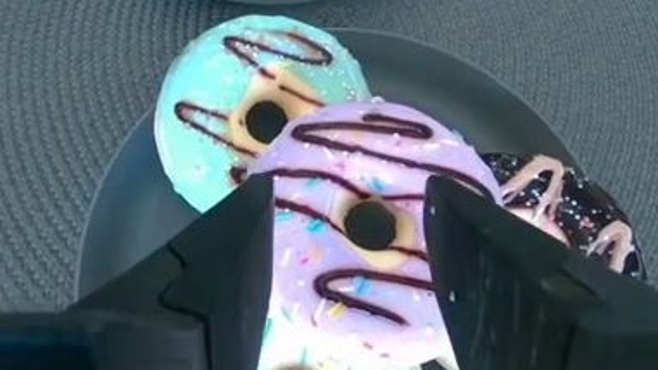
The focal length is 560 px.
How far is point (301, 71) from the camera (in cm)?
20.8
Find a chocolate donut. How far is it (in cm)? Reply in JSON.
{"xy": [570, 213], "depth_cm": 18.9}
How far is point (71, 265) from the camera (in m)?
0.210
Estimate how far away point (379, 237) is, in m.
0.164
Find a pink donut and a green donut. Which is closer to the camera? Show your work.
Pink donut: at (353, 230), depth: about 16.3 cm
Green donut: at (251, 102), depth: about 20.4 cm
Compare the depths: 16.3 < 20.4
Closer: pink donut
